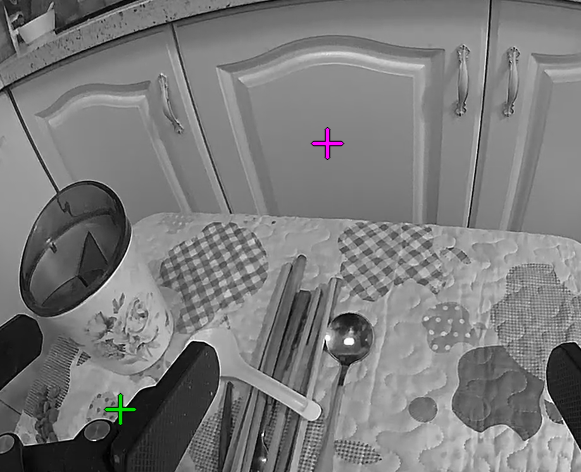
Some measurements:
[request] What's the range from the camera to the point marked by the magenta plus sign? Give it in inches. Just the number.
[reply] 23.6
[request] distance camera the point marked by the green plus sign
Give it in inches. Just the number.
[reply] 12.3
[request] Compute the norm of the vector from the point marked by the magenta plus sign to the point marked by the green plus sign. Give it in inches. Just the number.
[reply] 18.5
